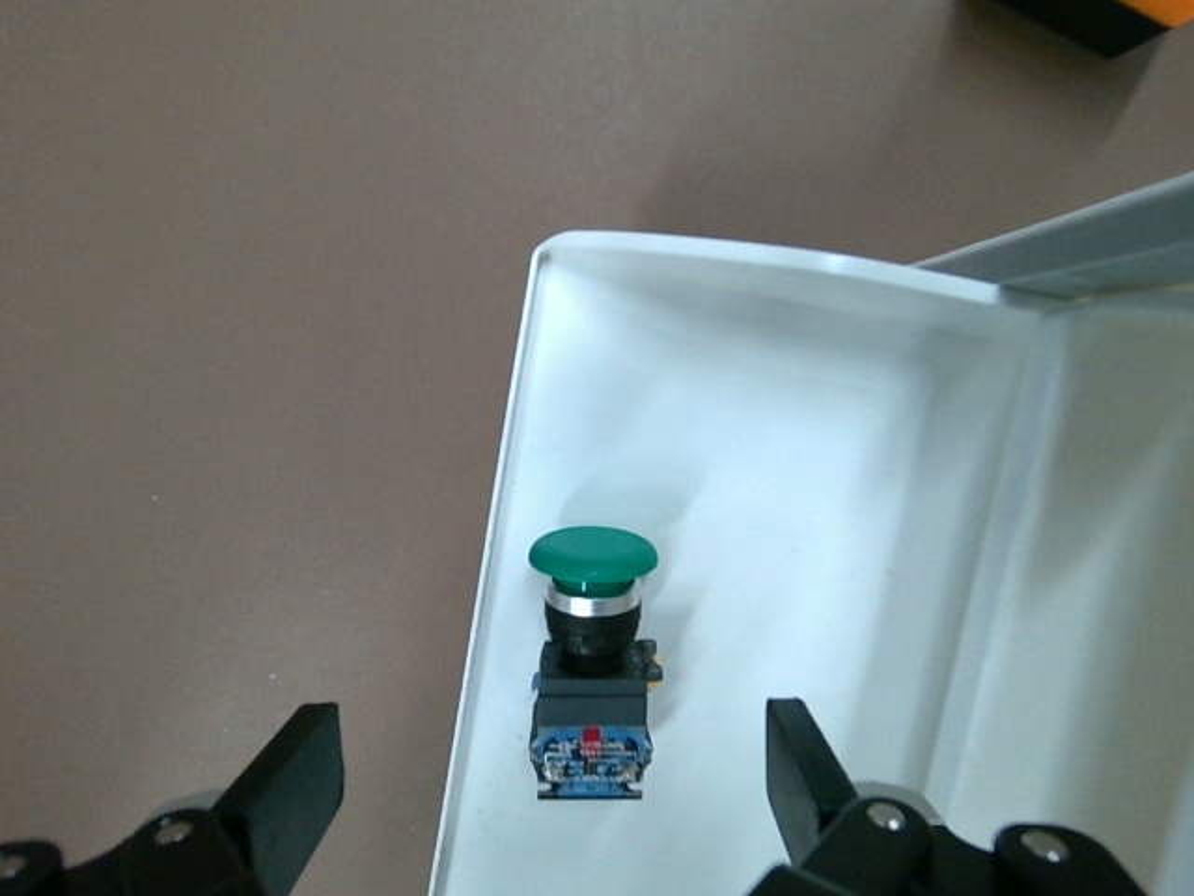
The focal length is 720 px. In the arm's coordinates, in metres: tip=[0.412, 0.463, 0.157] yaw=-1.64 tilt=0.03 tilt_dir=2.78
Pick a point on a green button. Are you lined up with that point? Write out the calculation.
Green button: at (594, 560)
Where the gripper would land: (564, 623)
Offset right in the image ≈ 0.010 m
Offset up in the image ≈ 0.020 m
Image right, in the arm's axes = (cos(yaw), sin(yaw)) = (cos(-1.64), sin(-1.64)) = (-0.069, -0.998)
Image up, in the arm's axes = (-sin(yaw), cos(yaw)) = (0.998, -0.069)
Move = offset right × image right + offset up × image up = 0.010 × (-0.069, -0.998) + 0.020 × (0.998, -0.069) = (0.019, -0.011) m
Target = tip + move = (0.412, 0.463) + (0.019, -0.011) = (0.431, 0.452) m
Distance to move = √(0.019² + (-0.011)²) = 0.022 m
Lined up (within 0.02 m)? 0.022 ≥ 0.02, so no
